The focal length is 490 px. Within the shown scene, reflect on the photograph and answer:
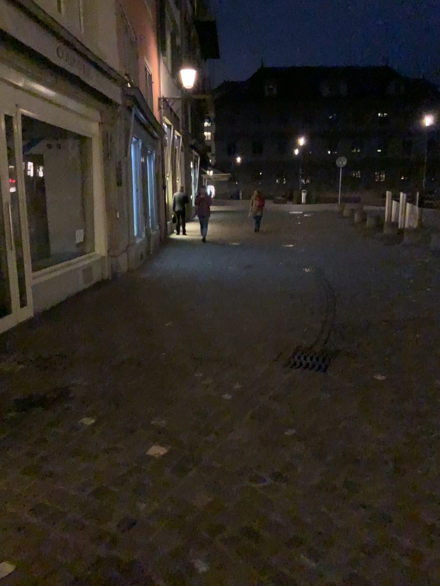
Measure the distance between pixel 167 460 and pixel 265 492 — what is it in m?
0.57

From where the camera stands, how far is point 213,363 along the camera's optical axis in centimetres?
416

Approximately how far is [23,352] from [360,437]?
3007 millimetres

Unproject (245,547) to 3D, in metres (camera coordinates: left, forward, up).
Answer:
(-0.10, 1.89, -1.01)

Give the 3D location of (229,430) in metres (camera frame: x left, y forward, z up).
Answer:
(-0.06, 2.93, -0.87)

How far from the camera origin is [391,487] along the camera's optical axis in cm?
232

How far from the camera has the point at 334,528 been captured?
2018 mm

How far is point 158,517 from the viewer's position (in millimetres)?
2086

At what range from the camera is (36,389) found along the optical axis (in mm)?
3545

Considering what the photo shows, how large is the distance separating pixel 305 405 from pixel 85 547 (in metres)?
1.82

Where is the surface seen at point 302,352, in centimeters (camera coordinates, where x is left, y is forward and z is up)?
(-77, 451, -61)

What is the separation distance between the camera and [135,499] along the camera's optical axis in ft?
7.29

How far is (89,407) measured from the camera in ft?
10.6

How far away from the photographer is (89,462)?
2537 mm

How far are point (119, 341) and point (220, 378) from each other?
1.35 m

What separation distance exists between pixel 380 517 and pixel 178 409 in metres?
1.49

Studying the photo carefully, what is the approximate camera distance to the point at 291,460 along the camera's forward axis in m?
2.58
